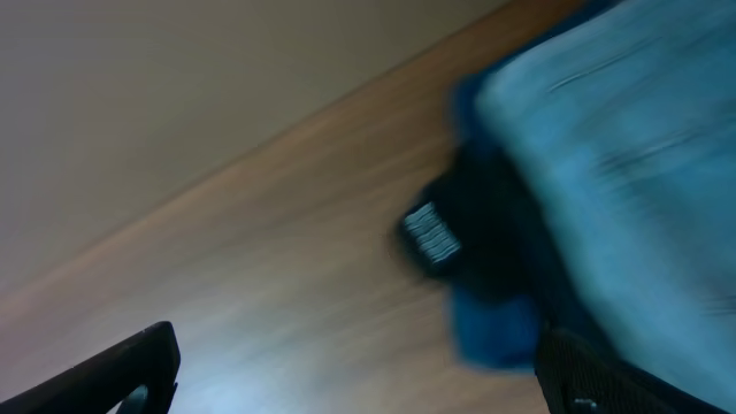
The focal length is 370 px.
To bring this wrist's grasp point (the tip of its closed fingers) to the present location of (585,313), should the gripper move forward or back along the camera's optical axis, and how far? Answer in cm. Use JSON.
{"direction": "forward", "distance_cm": 16.2}

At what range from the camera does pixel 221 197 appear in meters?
0.45

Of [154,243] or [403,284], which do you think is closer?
[403,284]

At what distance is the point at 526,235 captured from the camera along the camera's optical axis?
0.985 feet

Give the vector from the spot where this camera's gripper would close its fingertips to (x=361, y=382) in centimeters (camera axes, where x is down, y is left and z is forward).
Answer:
(12.4, 0.2, 24.0)

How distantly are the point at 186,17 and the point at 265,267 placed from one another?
9.55 inches

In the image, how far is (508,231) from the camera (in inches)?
12.08

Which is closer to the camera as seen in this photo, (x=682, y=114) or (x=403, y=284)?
(x=682, y=114)

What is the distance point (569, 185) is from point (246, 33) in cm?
29.1

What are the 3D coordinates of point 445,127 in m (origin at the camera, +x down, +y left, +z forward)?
(-0.081, -0.083, 0.382)

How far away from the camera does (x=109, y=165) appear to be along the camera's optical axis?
402mm

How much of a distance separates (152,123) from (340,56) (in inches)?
7.96

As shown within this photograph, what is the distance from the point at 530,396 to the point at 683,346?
114 mm

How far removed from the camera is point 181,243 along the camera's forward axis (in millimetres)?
446

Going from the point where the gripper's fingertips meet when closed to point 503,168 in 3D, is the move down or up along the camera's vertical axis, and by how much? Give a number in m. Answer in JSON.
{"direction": "up", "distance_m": 0.066}

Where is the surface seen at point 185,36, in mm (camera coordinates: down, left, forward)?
(-140, 147, 305)

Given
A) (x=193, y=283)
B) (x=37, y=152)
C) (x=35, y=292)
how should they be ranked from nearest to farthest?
(x=37, y=152) < (x=193, y=283) < (x=35, y=292)

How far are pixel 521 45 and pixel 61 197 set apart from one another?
1.731 ft

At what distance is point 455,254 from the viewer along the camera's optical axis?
1.032 feet

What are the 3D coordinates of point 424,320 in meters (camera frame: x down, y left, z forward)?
(0.102, -0.054, 0.333)

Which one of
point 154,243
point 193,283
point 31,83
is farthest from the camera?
point 154,243

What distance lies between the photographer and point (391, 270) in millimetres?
356

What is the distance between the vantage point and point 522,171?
0.960ft

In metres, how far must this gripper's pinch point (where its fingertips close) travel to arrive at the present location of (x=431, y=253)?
0.23

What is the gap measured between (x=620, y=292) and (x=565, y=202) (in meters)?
0.07

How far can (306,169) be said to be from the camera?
42.0 cm

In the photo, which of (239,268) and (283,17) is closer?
(283,17)
